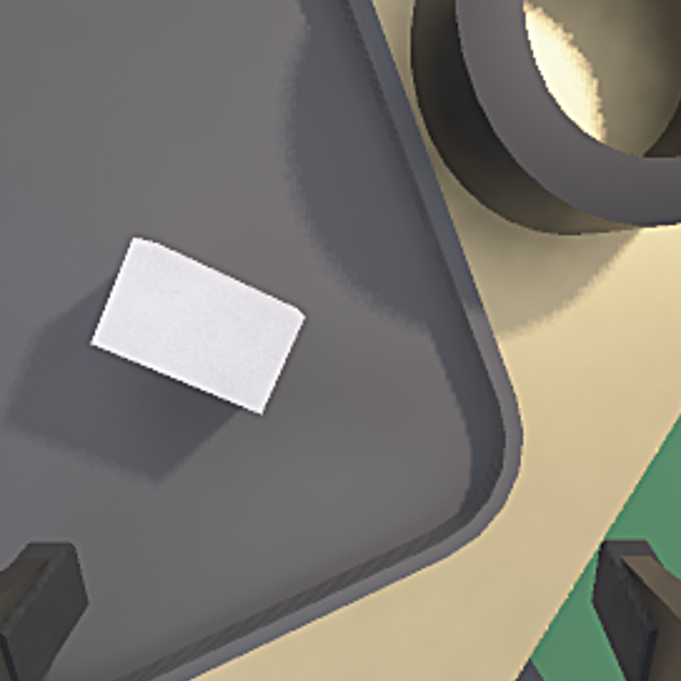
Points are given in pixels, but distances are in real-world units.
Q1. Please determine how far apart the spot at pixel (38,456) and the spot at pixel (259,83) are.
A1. about 130 mm

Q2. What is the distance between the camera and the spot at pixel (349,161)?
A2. about 207 mm

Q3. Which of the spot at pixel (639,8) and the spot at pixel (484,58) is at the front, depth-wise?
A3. the spot at pixel (484,58)

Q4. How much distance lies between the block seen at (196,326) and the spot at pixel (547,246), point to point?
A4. about 119 mm

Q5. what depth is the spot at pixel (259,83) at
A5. about 203 mm

